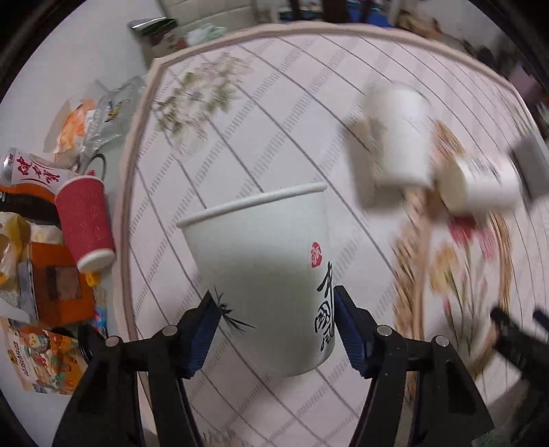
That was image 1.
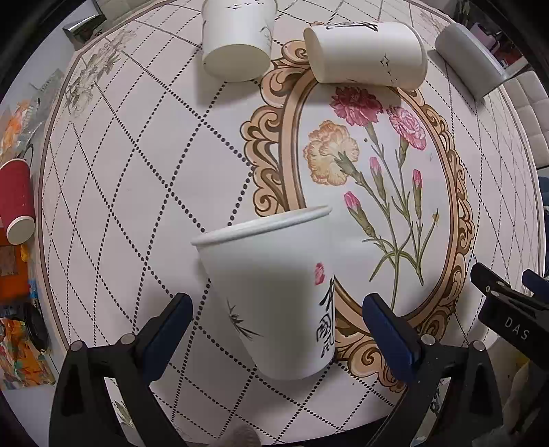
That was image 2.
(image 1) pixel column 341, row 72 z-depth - 220 millimetres
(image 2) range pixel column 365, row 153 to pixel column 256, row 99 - 100 millimetres
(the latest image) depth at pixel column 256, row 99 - 150 millimetres
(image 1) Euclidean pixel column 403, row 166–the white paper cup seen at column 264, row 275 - 153 millimetres
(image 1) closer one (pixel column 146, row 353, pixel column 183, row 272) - pixel column 146, row 353
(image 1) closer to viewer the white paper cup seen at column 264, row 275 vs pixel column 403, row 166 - the white paper cup seen at column 264, row 275
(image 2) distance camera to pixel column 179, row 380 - 149 millimetres
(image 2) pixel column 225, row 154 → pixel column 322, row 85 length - 106 millimetres
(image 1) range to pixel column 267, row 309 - 82 millimetres
